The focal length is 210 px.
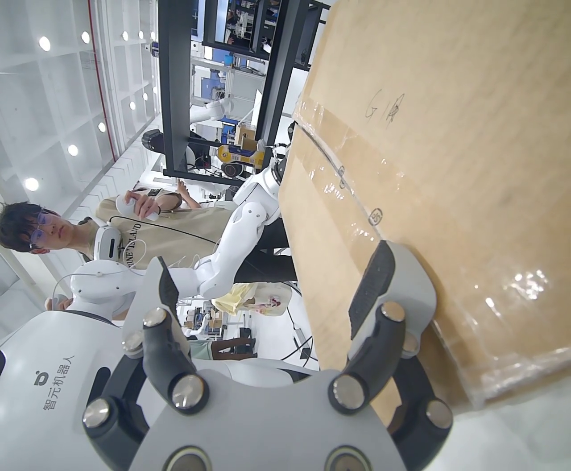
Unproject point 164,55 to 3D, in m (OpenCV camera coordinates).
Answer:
(-0.308, -0.474, 0.525)

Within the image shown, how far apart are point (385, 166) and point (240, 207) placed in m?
0.371

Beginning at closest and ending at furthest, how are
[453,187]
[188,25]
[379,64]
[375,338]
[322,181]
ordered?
1. [375,338]
2. [453,187]
3. [379,64]
4. [322,181]
5. [188,25]

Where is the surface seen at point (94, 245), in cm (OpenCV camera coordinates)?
(-77.6, 3.7, 86.1)

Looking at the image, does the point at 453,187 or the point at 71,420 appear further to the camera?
the point at 71,420

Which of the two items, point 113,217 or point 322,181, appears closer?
point 322,181

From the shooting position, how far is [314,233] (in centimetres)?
22.2

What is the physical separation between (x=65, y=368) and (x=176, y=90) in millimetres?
736

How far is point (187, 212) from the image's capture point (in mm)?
905

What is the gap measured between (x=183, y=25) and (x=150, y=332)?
34.96 inches

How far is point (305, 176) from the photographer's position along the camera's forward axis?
0.251 meters

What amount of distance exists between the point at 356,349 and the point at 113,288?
56.8cm

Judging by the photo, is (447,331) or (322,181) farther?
(322,181)

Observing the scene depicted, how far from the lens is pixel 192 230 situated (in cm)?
87.7

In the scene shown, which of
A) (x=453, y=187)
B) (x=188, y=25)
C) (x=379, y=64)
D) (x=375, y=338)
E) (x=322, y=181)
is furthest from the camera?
(x=188, y=25)

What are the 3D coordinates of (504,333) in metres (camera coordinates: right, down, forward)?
(0.082, 0.036, 0.074)

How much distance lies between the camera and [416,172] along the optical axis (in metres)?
0.114

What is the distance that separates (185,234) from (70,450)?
0.694m

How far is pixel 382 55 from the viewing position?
13.7cm

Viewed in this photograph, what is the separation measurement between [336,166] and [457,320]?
141 millimetres

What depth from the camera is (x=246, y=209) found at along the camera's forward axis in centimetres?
46.5

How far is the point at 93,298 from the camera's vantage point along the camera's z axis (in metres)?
0.442

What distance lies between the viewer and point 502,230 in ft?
0.258
